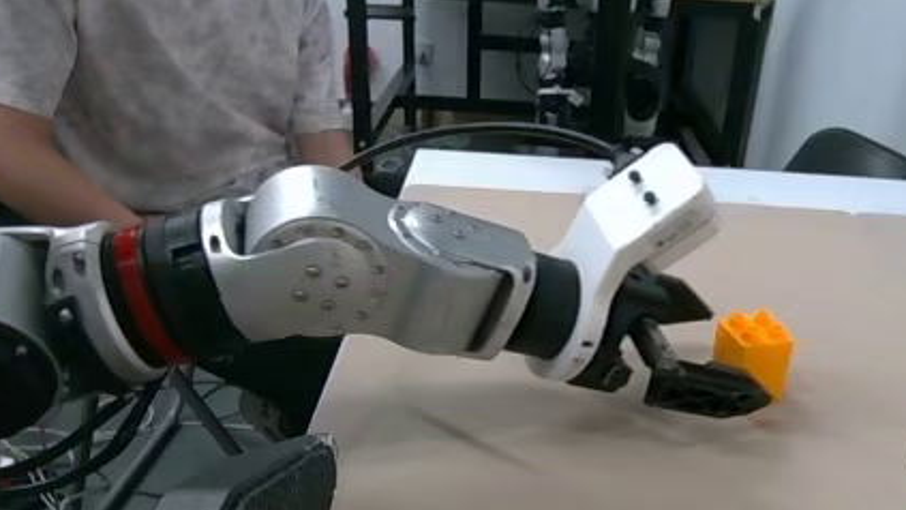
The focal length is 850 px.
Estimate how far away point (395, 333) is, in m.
0.35
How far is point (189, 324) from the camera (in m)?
0.32
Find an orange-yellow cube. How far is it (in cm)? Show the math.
Position in the image: (757, 341)
Opposite edges: (720, 322), (789, 366)
Apparent size = sqrt((789 - 720)**2 + (366 - 322)**2) = 82 px
Physical size ~ 4.1 cm
Distance from the camera = focal length * physical size / apparent size = 850 * 4.1 / 82 = 42.5 cm
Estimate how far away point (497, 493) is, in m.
0.37
